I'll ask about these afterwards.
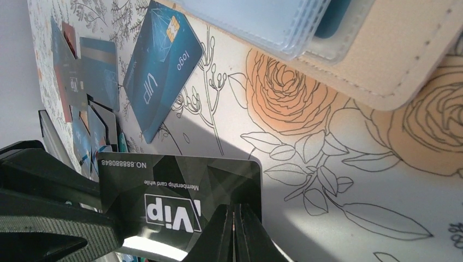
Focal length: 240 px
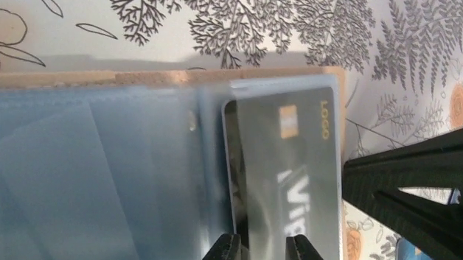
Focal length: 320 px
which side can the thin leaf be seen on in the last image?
left

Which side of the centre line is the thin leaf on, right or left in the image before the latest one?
right

